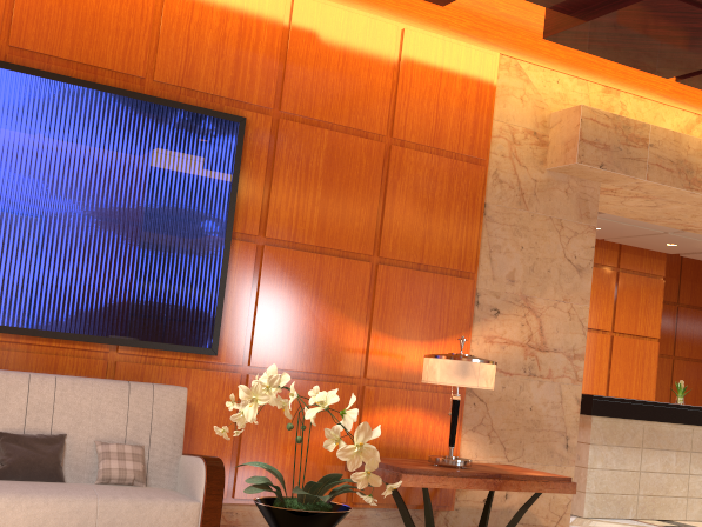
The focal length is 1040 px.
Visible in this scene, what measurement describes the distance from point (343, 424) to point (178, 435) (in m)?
2.63

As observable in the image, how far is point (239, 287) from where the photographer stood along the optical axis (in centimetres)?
642

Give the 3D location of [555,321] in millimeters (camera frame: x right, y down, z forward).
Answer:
(1496, 425, 7521)

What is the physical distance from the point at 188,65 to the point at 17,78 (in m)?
0.99

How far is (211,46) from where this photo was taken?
641 cm

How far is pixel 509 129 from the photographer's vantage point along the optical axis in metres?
7.41

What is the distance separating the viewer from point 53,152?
5.93 m

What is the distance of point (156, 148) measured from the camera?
20.3 feet

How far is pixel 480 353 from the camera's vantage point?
7218 mm

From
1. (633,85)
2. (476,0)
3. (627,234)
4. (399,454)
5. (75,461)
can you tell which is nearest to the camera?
(75,461)

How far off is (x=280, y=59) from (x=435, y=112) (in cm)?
114

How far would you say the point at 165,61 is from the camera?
20.6 ft

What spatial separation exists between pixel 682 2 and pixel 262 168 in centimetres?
266

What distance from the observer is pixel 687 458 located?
33.3 ft

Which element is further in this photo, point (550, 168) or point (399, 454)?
point (550, 168)

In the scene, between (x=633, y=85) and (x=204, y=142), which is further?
(x=633, y=85)

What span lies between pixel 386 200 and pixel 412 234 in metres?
0.29

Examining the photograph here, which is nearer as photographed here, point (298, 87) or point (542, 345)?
point (298, 87)

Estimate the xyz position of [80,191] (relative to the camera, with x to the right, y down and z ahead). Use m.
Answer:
(-1.50, -0.40, 5.98)

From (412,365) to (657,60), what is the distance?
2.53m

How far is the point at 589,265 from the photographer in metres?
7.69

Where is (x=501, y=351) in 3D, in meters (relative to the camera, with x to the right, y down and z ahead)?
(1.06, 0.62, 7.30)

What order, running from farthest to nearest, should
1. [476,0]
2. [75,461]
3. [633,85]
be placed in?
[633,85]
[476,0]
[75,461]
